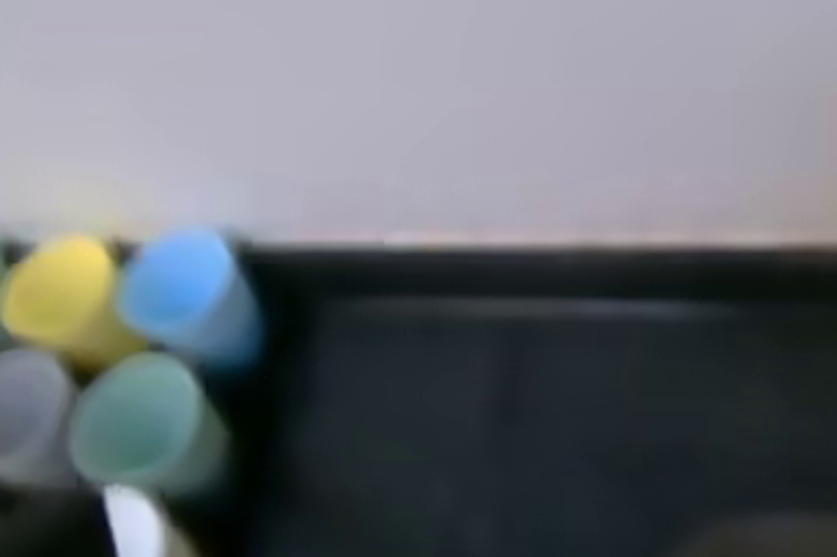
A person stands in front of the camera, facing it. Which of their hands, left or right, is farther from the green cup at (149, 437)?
left
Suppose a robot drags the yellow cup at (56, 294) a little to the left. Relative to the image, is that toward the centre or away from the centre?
away from the centre
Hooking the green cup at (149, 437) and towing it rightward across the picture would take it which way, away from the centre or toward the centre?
toward the centre
